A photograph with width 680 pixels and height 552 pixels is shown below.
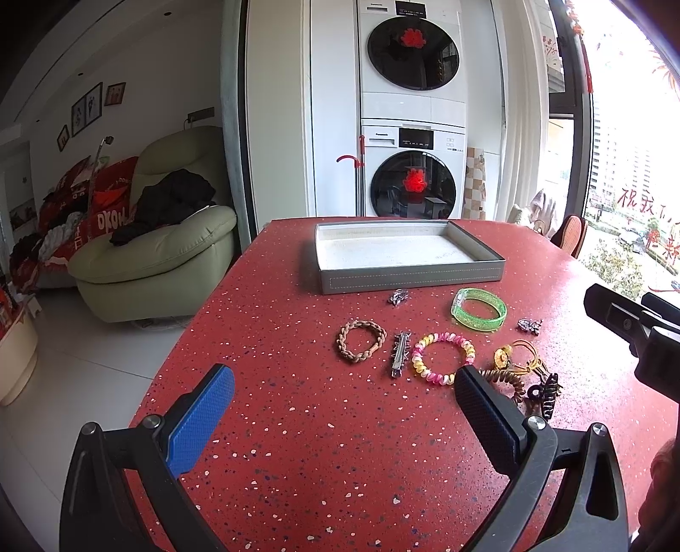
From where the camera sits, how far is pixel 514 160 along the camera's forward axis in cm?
106.7

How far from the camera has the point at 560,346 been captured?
0.777 ft

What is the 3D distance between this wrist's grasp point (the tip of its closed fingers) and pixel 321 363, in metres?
0.125

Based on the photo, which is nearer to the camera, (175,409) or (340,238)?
(175,409)

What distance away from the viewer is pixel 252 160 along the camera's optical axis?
3.423ft

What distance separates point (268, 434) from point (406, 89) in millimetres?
1523

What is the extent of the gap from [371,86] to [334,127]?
31.4 centimetres

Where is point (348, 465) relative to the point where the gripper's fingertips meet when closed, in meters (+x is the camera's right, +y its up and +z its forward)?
(0.004, -0.091, 0.027)

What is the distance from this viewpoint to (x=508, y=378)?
194 millimetres

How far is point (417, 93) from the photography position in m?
1.063

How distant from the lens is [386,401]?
0.207 m

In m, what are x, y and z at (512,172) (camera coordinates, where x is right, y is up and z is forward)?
(0.927, 0.646, 1.104)

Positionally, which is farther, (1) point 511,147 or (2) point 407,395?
(1) point 511,147

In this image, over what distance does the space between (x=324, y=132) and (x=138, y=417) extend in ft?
4.771

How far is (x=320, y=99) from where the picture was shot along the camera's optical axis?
1.139 m

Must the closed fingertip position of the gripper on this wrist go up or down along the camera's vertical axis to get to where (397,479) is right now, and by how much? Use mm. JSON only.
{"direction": "down", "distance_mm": 97}

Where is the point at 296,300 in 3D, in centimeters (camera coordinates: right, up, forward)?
(-6.1, -1.4, 34.6)

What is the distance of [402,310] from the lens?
319 millimetres

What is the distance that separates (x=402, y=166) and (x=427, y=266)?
3.833 ft

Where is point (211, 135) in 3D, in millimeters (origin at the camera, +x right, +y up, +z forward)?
(-825, 977, 1293)

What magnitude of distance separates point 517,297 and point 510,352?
0.144m

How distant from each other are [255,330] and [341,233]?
0.298 metres

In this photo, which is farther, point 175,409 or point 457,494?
point 457,494

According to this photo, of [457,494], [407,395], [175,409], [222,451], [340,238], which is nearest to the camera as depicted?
[175,409]

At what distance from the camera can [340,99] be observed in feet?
3.733

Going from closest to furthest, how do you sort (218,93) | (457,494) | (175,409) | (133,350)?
(175,409), (457,494), (133,350), (218,93)

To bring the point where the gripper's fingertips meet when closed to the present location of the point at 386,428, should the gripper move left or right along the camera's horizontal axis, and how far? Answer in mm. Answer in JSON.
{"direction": "right", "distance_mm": 35}
